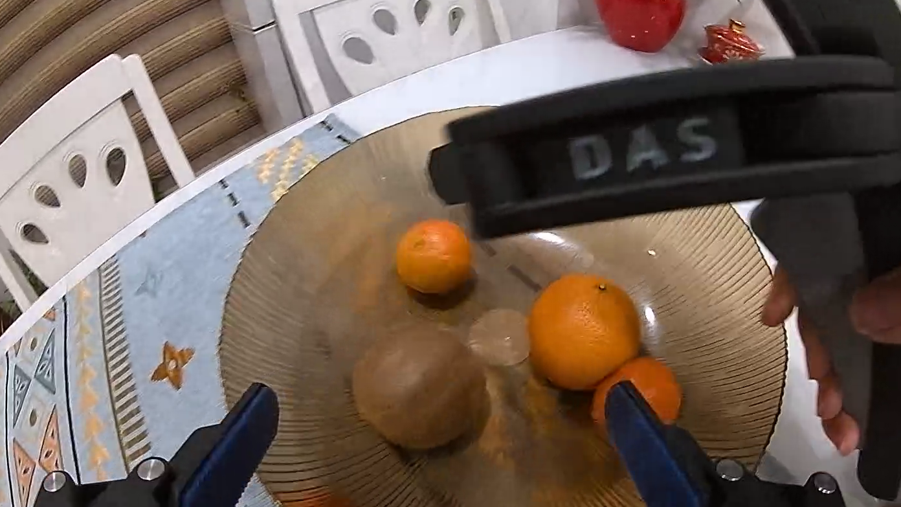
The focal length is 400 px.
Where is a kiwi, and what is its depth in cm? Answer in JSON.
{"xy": [418, 384], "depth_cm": 16.4}
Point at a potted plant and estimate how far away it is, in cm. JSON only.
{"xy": [637, 19], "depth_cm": 45.6}
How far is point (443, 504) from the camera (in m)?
0.168
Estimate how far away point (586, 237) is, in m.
0.253
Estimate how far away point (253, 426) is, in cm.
9.1
